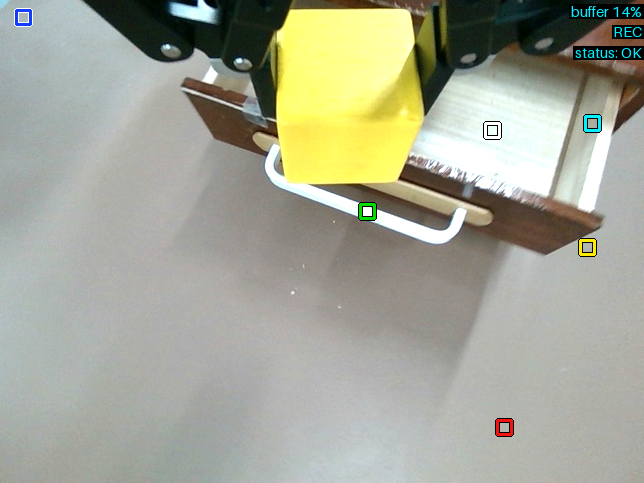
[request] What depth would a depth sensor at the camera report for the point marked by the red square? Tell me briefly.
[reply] That's 38.0 cm.
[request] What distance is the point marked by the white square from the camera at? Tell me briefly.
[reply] 35.2 cm or so.
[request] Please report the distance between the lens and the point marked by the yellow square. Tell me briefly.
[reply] Maybe 43.2 cm.
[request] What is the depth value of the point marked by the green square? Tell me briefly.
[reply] 30.6 cm, roughly.
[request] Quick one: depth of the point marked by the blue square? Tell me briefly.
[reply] That's 61.2 cm.
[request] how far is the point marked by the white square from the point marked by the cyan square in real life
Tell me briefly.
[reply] My estimate is 7.5 cm.
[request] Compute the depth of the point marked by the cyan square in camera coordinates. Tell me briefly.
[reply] About 30.9 cm.
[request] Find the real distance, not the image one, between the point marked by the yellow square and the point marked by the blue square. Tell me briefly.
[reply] 86.8 cm or so.
